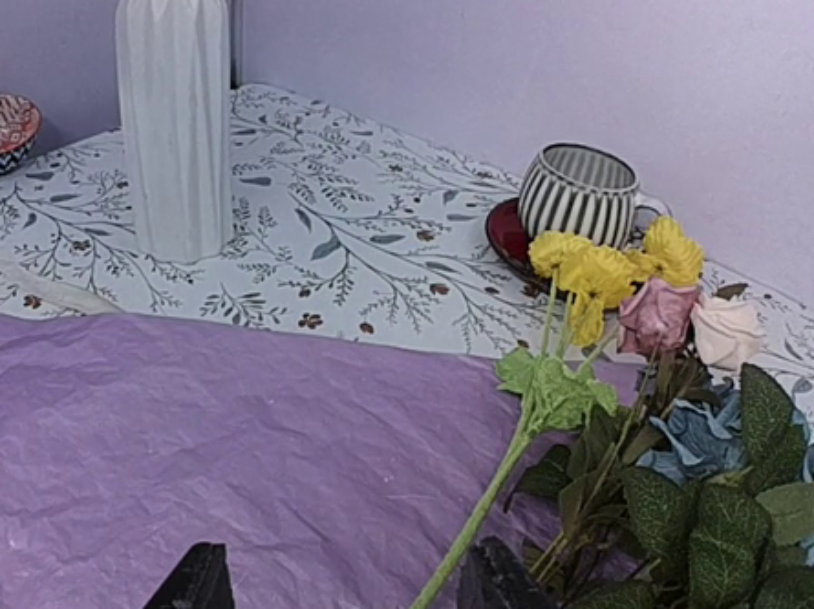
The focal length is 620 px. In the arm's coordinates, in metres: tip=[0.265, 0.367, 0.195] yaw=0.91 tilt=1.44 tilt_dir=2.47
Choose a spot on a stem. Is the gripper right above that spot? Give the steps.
Stem: pixel (524, 439)
Spot straight below the gripper: below the picture
Gap right in the picture ≈ 0.105 m
Gap up in the picture ≈ 0.156 m
Picture right, in the arm's axes = (cos(yaw), sin(yaw)) = (cos(0.91), sin(0.91)) = (0.614, 0.790)
Picture up, in the arm's axes = (-sin(yaw), cos(yaw)) = (-0.790, 0.614)
Move = gap right × picture right + gap up × picture up = 0.105 × (0.614, 0.790) + 0.156 × (-0.790, 0.614) = (-0.059, 0.179) m
Goal = tip + move = (0.265, 0.367) + (-0.059, 0.179) = (0.206, 0.546) m
Distance to move = √((-0.059)² + 0.179²) = 0.188 m
Lined up (within 0.02 m)? 0.188 ≥ 0.02, so no
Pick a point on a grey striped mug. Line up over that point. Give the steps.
Grey striped mug: pixel (580, 189)
Spot straight below the gripper: below the picture
Gap right in the picture ≈ 0.190 m
Gap up in the picture ≈ 0.350 m
Picture right, in the arm's axes = (cos(yaw), sin(yaw)) = (cos(0.91), sin(0.91)) = (0.614, 0.790)
Picture up, in the arm's axes = (-sin(yaw), cos(yaw)) = (-0.790, 0.614)
Move = gap right × picture right + gap up × picture up = 0.190 × (0.614, 0.790) + 0.350 × (-0.790, 0.614) = (-0.160, 0.365) m
Goal = tip + move = (0.265, 0.367) + (-0.160, 0.365) = (0.105, 0.732) m
Distance to move = √((-0.160)² + 0.365²) = 0.399 m
Lined up already (within 0.02 m)? 0.399 ≥ 0.02, so no
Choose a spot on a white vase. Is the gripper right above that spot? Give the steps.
White vase: pixel (174, 13)
Spot straight below the gripper: below the picture
Gap right in the picture ≈ -0.104 m
Gap up in the picture ≈ 0.346 m
Picture right, in the arm's axes = (cos(yaw), sin(yaw)) = (cos(0.91), sin(0.91)) = (0.614, 0.790)
Picture up, in the arm's axes = (-sin(yaw), cos(yaw)) = (-0.790, 0.614)
Move = gap right × picture right + gap up × picture up = -0.104 × (0.614, 0.790) + 0.346 × (-0.790, 0.614) = (-0.337, 0.130) m
Goal = tip + move = (0.265, 0.367) + (-0.337, 0.130) = (-0.072, 0.497) m
Distance to move = √((-0.337)² + 0.130²) = 0.361 m
Lined up (within 0.02 m)? 0.361 ≥ 0.02, so no
